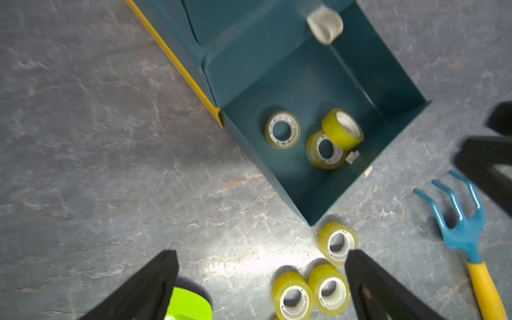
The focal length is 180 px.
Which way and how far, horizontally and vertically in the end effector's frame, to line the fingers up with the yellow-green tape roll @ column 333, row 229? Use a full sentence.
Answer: It's 9.4 cm right and 8.9 cm down in the gripper's frame.
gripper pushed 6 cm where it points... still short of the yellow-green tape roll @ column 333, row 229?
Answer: yep
